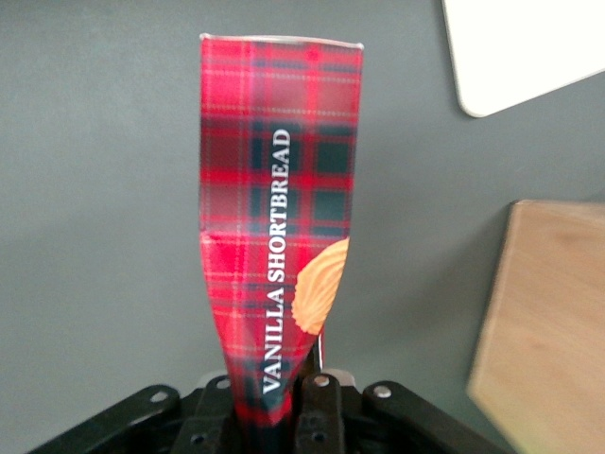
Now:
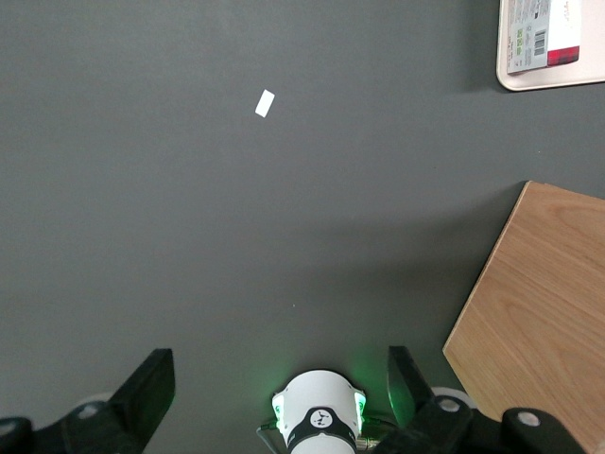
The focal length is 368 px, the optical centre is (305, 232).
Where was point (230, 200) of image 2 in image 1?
[203, 318]
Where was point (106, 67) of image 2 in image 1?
out of view
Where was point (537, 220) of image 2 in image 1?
[545, 248]
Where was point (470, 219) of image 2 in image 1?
[470, 256]
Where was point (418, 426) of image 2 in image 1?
on the gripper
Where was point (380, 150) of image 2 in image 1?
[358, 216]
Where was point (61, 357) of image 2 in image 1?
out of view
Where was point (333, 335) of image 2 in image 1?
hidden
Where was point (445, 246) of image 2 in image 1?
[451, 290]
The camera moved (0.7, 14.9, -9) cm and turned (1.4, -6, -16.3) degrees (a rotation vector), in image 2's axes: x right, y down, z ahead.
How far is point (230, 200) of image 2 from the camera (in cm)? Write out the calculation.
Same point in image 1: (203, 318)
Lens distortion: small
Corrected for the turn = (203, 318) rotated by (-1.4, 6, 16.3) degrees = (222, 299)
Disparity in y = 299 - 200 = 99 px
Pixels from centre = 299 - 232 = 67 px
Depth = (focal length * move down - pixels from centre * move ahead) / disparity = (368 * 14.9 - 67 * (-9)) / 99 = (5483.2 - (-603)) / 99 = 6086.2 / 99 = 61.5 cm
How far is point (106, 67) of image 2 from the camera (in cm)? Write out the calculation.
Same point in image 1: out of view, so can't triangulate
Estimated depth: about 54.4 cm
